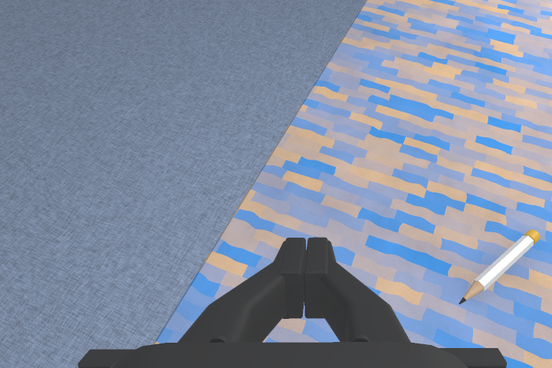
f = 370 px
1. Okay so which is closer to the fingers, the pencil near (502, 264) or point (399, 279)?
Point (399, 279) is the closer one.
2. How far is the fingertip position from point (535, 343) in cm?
About 19.7 centimeters.
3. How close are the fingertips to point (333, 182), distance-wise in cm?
Estimated at 16.7 centimeters.
